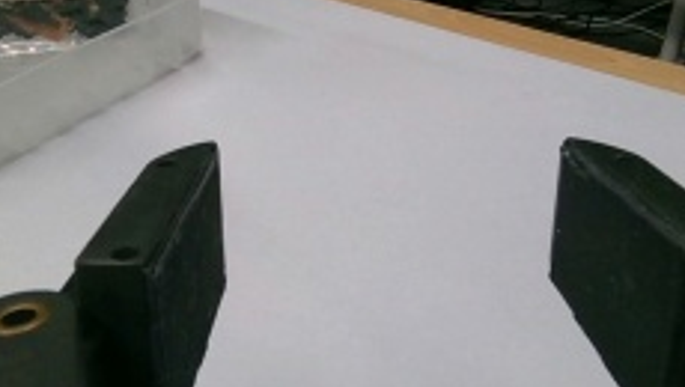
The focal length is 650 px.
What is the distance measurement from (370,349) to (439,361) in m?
0.028

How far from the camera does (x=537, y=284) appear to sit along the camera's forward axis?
294mm

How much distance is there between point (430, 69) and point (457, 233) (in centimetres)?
16.1

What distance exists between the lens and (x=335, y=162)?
1.212ft

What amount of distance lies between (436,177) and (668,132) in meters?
0.142

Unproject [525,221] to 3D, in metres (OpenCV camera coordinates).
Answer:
(0.091, 0.014, 0.324)

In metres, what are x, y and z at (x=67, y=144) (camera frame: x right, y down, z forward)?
(-0.170, -0.031, 0.395)

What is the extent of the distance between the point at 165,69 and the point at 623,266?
414mm

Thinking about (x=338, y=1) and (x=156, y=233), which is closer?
(x=156, y=233)

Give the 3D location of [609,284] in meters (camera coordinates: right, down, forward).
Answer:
(0.035, 0.012, 0.086)

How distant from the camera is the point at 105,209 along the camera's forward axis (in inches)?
13.65

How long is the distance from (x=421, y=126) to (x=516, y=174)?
6.8 cm

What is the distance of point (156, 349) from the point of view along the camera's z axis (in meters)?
0.071

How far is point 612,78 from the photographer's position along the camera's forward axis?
422 mm

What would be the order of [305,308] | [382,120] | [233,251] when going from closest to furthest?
[305,308]
[233,251]
[382,120]

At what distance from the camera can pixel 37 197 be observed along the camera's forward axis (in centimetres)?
35.7

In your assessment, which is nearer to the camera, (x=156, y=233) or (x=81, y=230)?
(x=156, y=233)

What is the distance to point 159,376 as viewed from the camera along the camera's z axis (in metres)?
0.072

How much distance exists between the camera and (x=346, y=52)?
1.534ft

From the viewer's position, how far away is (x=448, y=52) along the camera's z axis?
1.511 feet

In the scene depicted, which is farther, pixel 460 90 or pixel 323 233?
pixel 460 90

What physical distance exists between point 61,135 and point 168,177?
35.1 cm

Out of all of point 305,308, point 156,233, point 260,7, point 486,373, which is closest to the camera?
point 156,233
